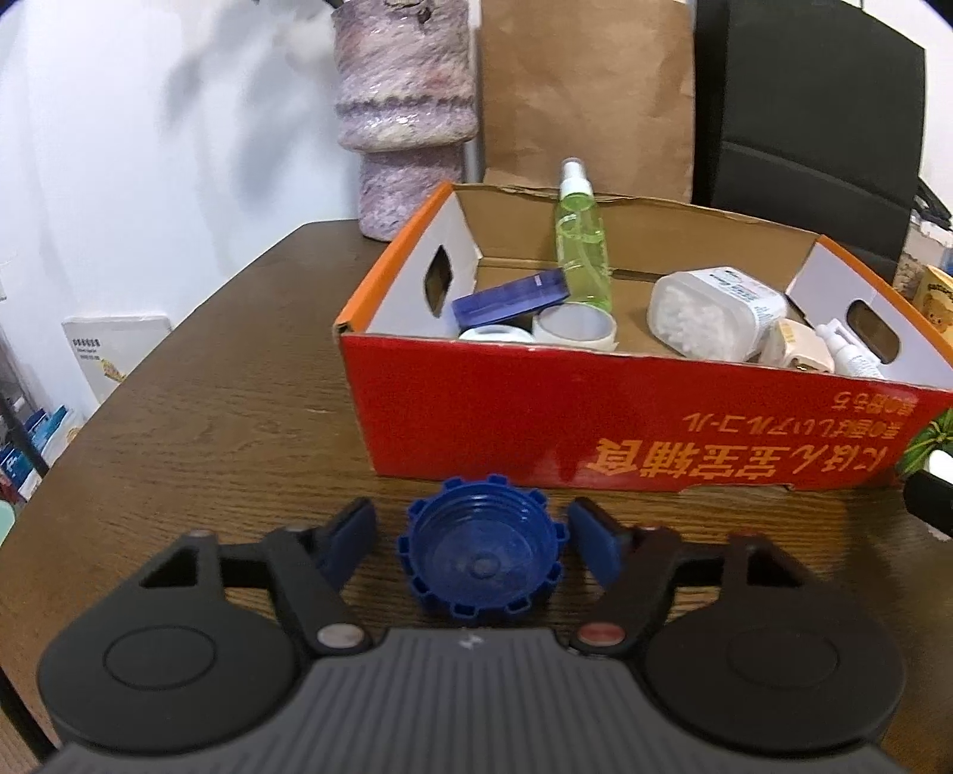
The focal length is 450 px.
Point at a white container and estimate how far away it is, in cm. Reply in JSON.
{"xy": [716, 312], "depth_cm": 22.5}
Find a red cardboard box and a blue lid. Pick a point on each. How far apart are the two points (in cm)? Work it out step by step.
Red cardboard box: at (640, 415), depth ~ 14.2 cm
Blue lid: at (481, 546), depth ~ 14.0 cm
Offset in the image plane ~ 6.8 cm
Depth offset = 14.2 - 14.0 = 0.2 cm
Straight-line distance = sqrt(offset in the image plane**2 + depth offset**2) = sqrt(6.8**2 + 0.2**2) = 6.8 cm
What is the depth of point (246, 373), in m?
0.245
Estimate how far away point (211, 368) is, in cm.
25.0
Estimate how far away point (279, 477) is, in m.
0.183
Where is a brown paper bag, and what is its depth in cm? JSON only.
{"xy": [594, 81], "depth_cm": 31.9}
